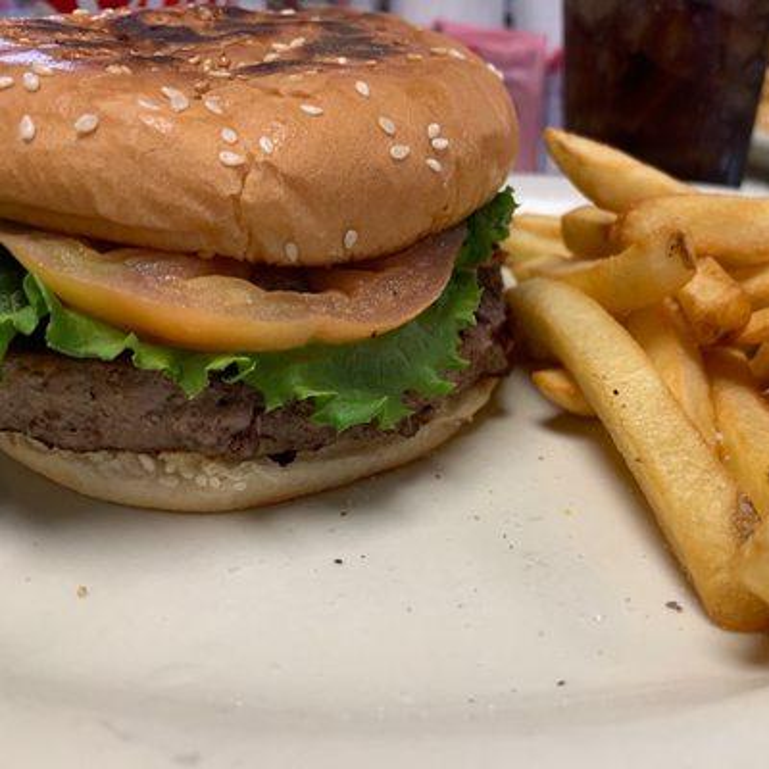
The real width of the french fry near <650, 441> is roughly 14 millimetres.
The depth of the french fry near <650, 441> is 308 millimetres.
